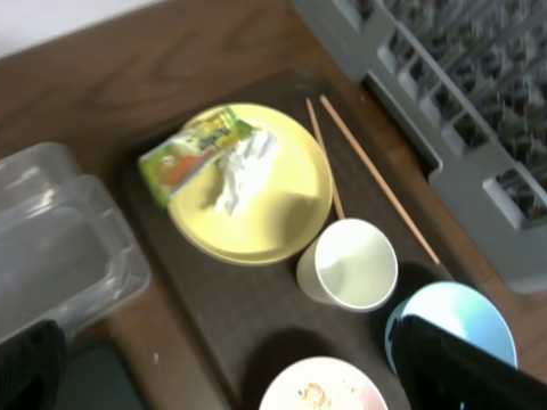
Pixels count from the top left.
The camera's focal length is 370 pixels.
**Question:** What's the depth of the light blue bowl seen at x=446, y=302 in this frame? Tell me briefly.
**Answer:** Estimated at 0.375 metres.

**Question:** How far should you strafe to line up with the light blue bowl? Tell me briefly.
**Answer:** Looks like 0.226 metres to the right.

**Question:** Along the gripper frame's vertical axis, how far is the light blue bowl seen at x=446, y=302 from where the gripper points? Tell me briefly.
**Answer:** The gripper should go 0.182 metres down.

